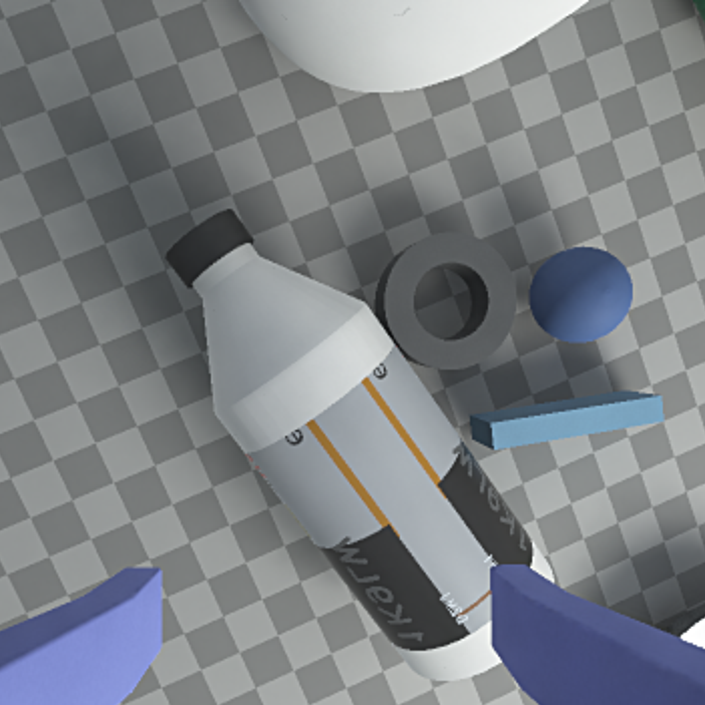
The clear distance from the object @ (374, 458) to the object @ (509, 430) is 0.5 inches.
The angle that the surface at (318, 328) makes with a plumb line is 53 degrees.
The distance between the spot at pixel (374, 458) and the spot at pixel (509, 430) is 3.2 inches.
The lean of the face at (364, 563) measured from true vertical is 49 degrees.
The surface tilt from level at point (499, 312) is 2 degrees.
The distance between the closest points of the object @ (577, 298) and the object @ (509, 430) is 1.1 inches.
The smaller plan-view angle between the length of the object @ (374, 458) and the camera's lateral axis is 54 degrees.
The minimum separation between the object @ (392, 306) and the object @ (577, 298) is 0.3 inches.
